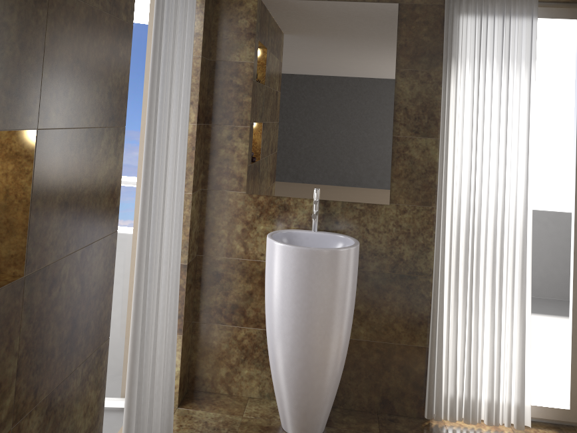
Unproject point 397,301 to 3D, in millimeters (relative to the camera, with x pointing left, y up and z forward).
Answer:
(-566, -422, 3208)

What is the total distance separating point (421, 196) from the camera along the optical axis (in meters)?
3.11

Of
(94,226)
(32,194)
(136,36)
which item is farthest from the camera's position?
(136,36)

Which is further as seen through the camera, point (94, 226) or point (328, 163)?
point (328, 163)

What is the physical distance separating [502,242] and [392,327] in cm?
71

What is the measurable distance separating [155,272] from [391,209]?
4.41ft

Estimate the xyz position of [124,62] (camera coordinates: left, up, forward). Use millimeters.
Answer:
(557, 513, 1880)

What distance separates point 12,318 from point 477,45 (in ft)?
8.16

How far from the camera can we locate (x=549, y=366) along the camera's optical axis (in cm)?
416

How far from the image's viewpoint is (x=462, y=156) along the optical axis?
304 cm

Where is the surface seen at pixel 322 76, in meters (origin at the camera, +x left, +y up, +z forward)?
(-0.19, 0.74, 3.04)

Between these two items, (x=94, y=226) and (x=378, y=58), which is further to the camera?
(x=378, y=58)

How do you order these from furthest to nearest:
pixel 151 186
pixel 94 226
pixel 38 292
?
pixel 151 186 > pixel 94 226 > pixel 38 292

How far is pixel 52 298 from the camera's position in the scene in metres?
1.62

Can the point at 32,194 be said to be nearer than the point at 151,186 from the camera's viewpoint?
Yes

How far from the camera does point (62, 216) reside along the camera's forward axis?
1602mm

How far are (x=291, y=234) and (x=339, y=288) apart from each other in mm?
442

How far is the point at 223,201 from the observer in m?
3.21

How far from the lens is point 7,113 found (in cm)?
125

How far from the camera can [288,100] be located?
121 inches

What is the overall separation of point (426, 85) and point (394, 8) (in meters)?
0.44

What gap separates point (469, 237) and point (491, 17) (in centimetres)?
114

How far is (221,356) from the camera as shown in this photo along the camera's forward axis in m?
3.34
